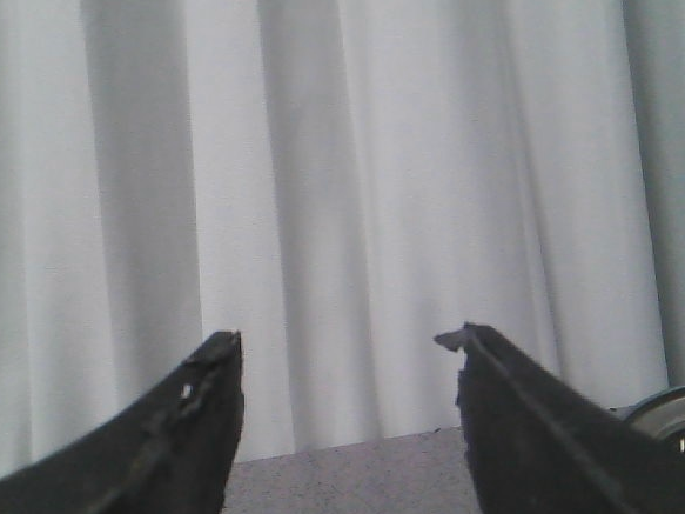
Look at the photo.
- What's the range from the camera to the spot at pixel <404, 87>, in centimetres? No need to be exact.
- Close to 60 centimetres.
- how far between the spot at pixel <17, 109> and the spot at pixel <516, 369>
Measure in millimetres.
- 633 millimetres
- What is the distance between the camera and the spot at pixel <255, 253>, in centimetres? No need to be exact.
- About 60 centimetres.
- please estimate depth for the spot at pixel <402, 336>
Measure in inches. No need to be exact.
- Around 25 inches.
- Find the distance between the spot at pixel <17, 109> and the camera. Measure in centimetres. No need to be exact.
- It's 59 centimetres away.
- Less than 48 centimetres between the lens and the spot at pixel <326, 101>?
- no
